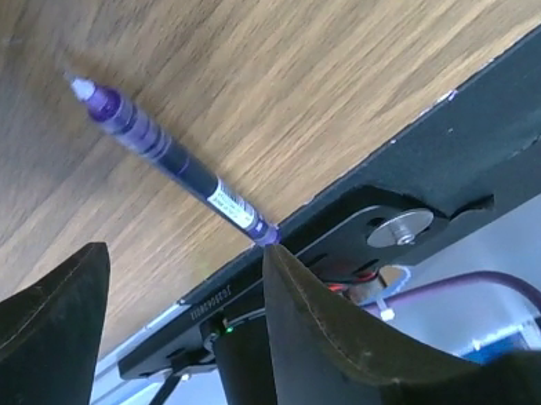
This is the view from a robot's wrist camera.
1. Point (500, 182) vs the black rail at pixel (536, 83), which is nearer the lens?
the black rail at pixel (536, 83)
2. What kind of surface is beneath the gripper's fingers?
A wood-grain surface
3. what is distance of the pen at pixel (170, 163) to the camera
14.2 centimeters
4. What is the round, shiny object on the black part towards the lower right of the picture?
It is a silver metal disc that looks like a screw or bolt head.
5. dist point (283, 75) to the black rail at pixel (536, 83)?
9.7 centimeters
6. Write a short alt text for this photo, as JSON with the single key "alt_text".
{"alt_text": "A purple pen lying on a wood-grain surface, seen between the black fingers of a gripper"}
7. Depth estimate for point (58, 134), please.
12.9 centimeters
